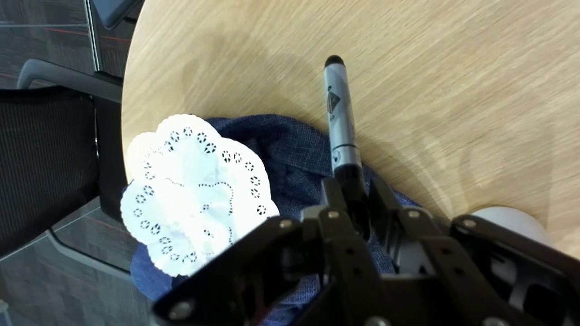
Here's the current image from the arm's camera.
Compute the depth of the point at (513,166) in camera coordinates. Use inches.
~13.2 in

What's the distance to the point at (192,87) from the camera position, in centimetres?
~44.5 cm

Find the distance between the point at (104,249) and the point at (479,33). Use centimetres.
~265.4 cm

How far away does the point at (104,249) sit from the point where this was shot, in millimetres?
~2362 mm

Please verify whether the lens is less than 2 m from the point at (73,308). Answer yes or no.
no

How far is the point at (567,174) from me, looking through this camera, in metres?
~0.320 m

